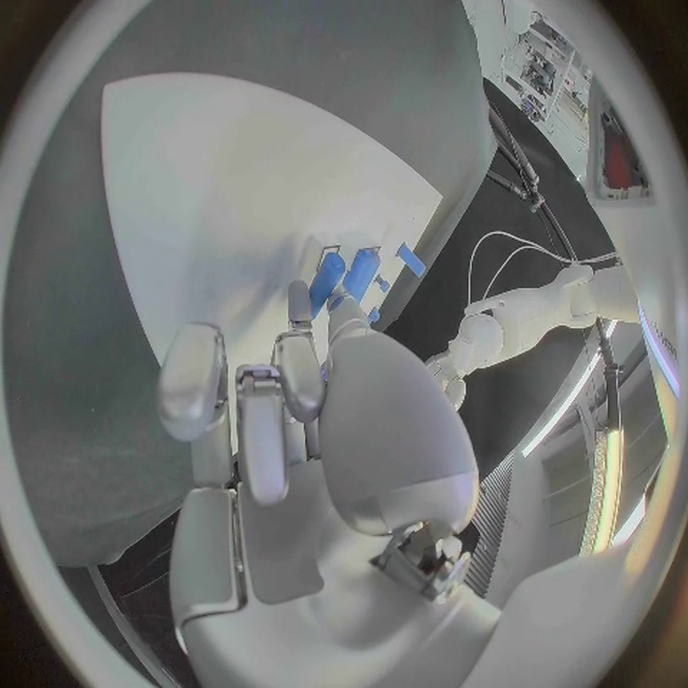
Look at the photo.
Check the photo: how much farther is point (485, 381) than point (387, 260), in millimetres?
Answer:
Approx. 551 millimeters.
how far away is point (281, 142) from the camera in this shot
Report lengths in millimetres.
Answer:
Approx. 69 millimeters.
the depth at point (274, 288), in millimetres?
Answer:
Approx. 133 millimeters.
